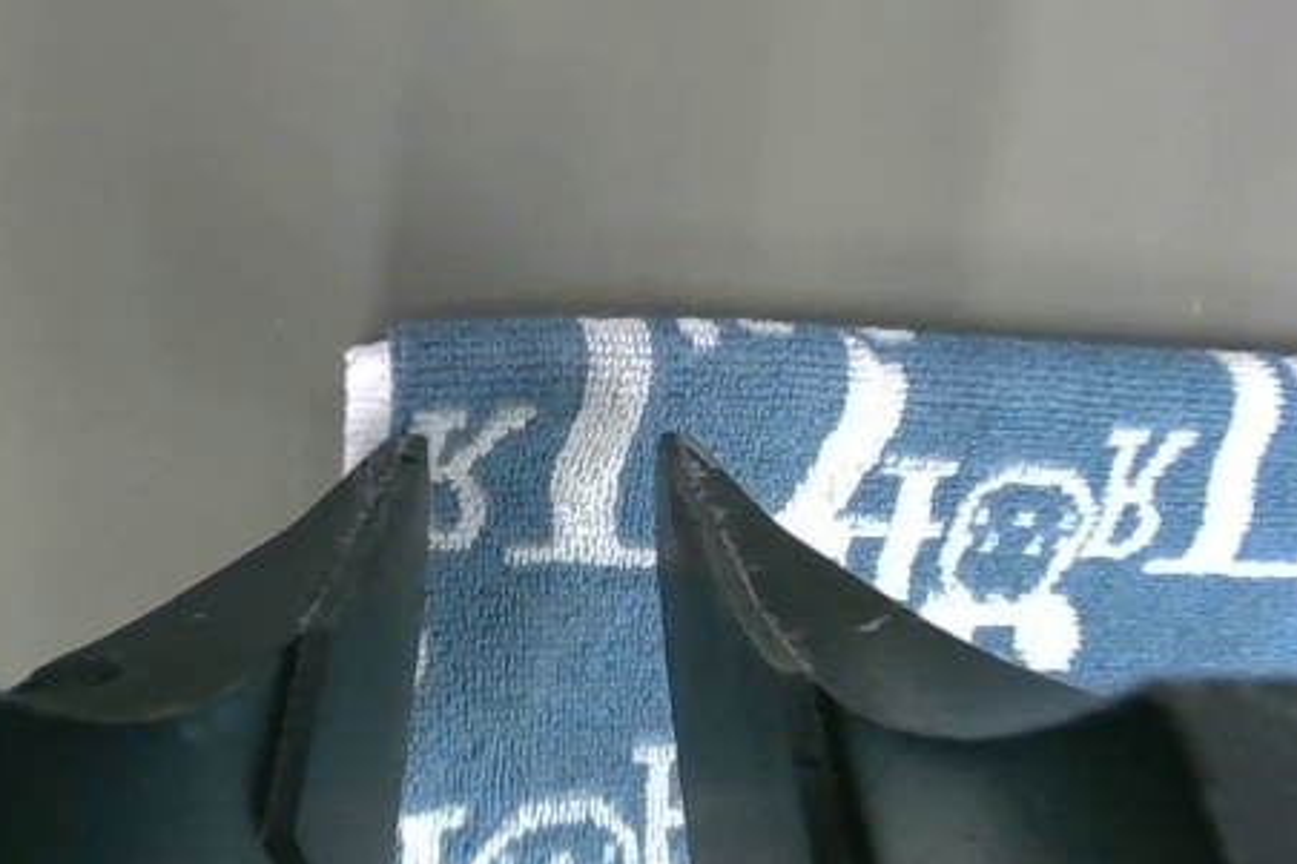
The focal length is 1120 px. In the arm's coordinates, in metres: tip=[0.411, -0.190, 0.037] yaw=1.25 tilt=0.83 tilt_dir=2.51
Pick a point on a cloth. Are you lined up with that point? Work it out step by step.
Cloth: at (1111, 518)
Spot straight below the gripper: (512, 446)
Offset right in the picture ~ 0.106 m
Offset up in the picture ~ -0.020 m
Picture right, in the arm's axes = (cos(yaw), sin(yaw)) = (cos(1.25), sin(1.25)) = (0.315, 0.949)
Picture up, in the arm's axes = (-sin(yaw), cos(yaw)) = (-0.949, 0.315)
Move = offset right * picture right + offset up * picture up = 0.106 * (0.315, 0.949) + (-0.020) * (-0.949, 0.315) = (0.052, 0.094) m
New position = tip + move = (0.411, -0.190) + (0.052, 0.094) = (0.463, -0.096) m
Length of the move = sqrt(0.052**2 + 0.094**2) = 0.107 m
Lined up (within 0.02 m)? 0.107 >= 0.02, so no
